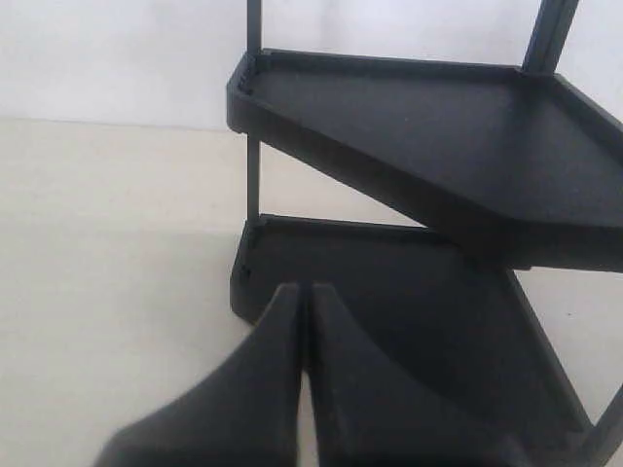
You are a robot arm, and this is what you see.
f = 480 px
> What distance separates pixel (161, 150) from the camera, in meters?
Approximately 0.615 m.
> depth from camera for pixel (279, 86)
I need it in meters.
Approximately 0.321 m.
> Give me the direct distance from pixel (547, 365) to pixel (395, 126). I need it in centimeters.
Approximately 21.2 cm.
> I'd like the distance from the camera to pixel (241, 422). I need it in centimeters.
Approximately 5.8 cm.
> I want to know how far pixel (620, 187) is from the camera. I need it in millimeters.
Approximately 243 mm.
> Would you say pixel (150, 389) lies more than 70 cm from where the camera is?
No.
